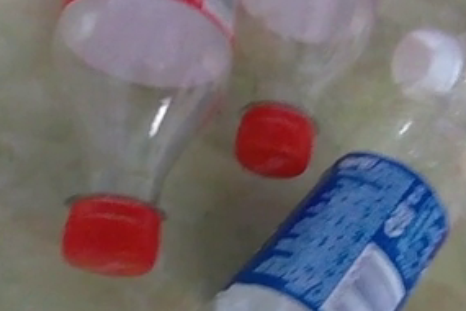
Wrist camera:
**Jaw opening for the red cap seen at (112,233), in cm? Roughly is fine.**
Close to 3 cm.

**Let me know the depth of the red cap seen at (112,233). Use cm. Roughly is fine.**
It's about 19 cm away.

